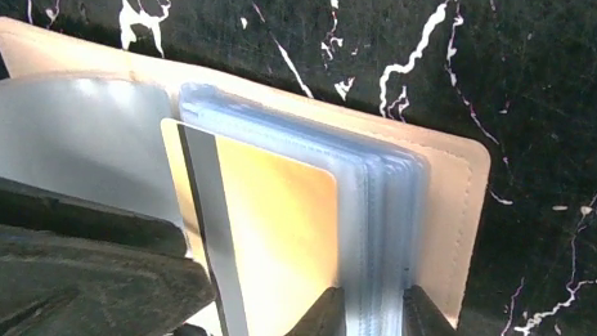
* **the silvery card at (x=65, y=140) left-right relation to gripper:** Left.
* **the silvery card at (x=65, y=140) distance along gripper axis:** 35 mm.
